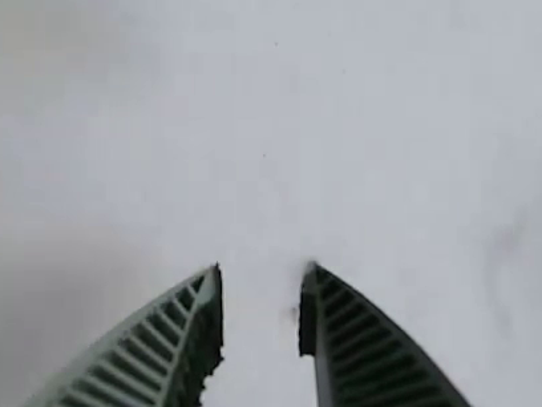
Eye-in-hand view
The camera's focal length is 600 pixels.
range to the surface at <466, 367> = 8 in
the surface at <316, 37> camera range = 7 in
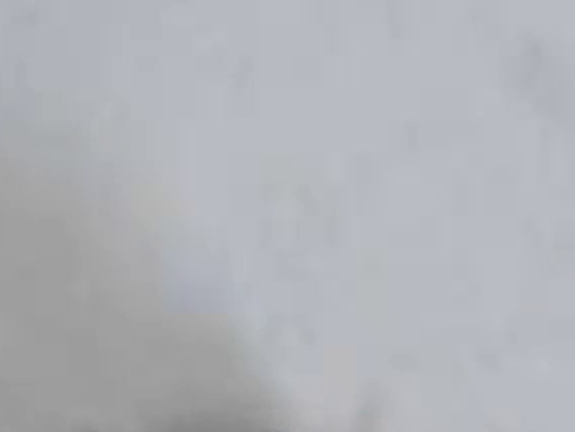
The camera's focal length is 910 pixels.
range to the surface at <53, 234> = 5 in
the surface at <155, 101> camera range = 5 in
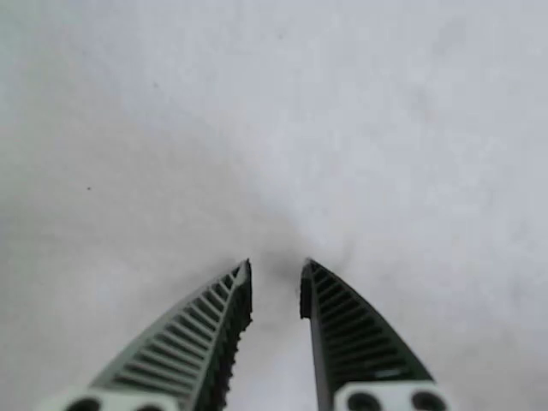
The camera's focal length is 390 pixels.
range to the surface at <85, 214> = 5 in
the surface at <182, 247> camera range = 5 in
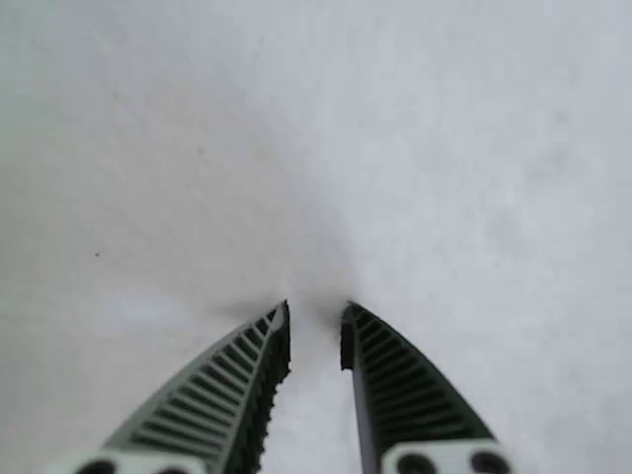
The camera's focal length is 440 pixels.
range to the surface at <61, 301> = 5 in
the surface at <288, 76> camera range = 4 in
